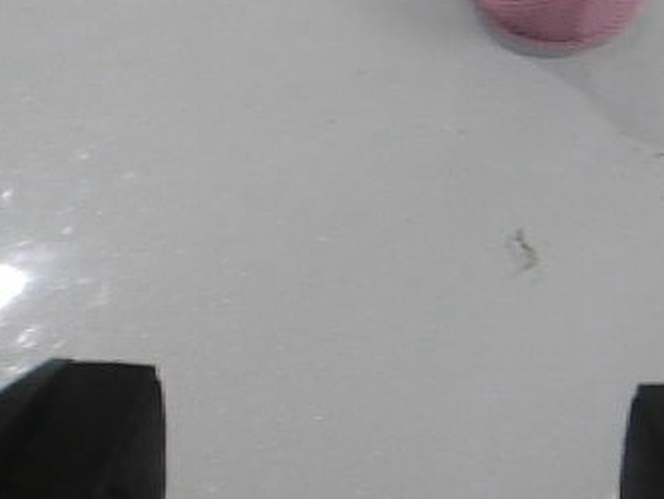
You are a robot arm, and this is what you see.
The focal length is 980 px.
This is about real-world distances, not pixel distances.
distance pixel (116, 20) to pixel (599, 98): 20 cm
depth offset pixel (116, 20) relative to pixel (375, 266): 6 cm
camera-to-pixel (599, 98) distance: 40 cm
